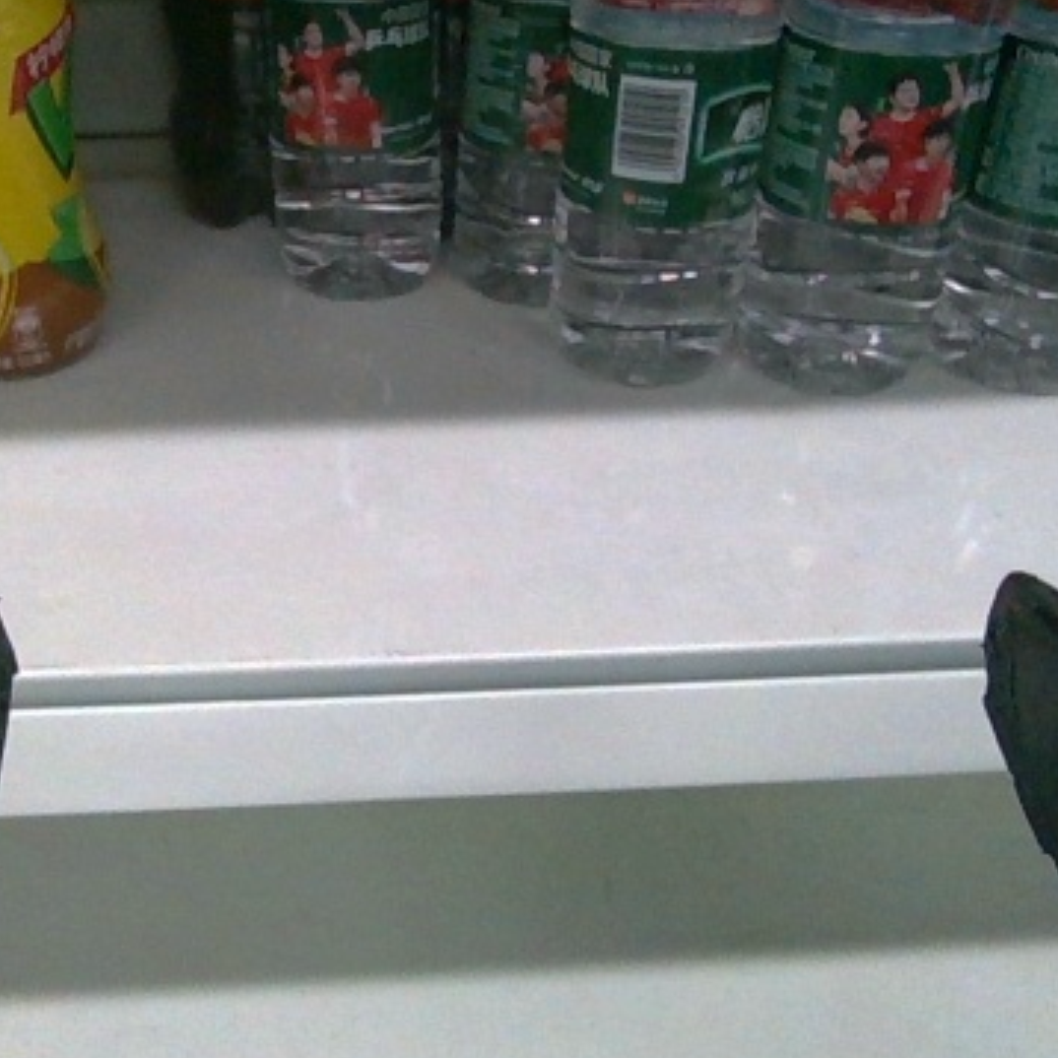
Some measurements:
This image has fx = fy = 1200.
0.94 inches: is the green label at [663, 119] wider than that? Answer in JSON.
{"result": true}
